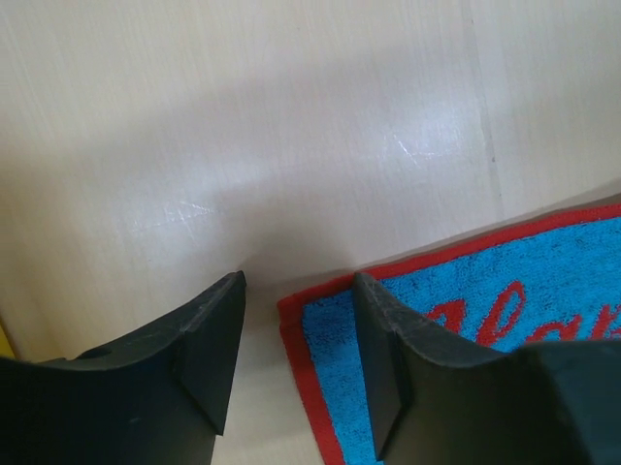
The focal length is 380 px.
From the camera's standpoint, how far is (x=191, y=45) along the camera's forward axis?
0.454 ft

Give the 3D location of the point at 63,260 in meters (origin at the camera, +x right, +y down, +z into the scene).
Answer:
(-0.099, 0.009, 0.149)

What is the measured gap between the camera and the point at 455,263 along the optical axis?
15.8cm

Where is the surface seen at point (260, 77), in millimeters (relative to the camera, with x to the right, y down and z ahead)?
(-20, -60, 142)

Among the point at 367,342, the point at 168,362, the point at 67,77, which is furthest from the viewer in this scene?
the point at 67,77

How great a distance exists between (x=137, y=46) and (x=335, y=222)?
0.322 ft

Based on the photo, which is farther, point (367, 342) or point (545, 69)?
point (545, 69)

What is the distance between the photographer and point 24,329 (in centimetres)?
15.3

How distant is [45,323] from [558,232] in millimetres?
215

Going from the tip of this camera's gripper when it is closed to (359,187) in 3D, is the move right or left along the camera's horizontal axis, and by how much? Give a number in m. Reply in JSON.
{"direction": "right", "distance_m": 0.024}

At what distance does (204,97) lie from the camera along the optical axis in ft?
0.465

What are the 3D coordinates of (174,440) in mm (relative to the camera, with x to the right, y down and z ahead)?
(-28, 40, 75)

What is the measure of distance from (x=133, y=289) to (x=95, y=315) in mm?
20

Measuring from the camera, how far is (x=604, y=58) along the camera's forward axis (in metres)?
0.147

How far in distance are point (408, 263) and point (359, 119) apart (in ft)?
0.200

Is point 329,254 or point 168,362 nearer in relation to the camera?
point 168,362

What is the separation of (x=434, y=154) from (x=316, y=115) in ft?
0.159

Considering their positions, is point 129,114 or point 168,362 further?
point 129,114

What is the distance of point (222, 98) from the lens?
14.2cm

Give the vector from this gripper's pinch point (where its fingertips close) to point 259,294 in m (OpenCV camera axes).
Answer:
(-0.016, 0.007, 0.006)

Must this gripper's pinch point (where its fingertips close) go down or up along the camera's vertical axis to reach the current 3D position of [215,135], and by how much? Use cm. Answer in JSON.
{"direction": "up", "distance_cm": 5.5}

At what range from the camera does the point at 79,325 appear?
0.154m

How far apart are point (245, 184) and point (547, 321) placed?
0.466ft

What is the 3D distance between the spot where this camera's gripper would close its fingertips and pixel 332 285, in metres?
0.016

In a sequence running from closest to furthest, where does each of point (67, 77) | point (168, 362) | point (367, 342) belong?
1. point (168, 362)
2. point (367, 342)
3. point (67, 77)

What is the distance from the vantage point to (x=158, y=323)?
93 mm

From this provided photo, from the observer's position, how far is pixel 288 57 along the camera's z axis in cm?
14.1
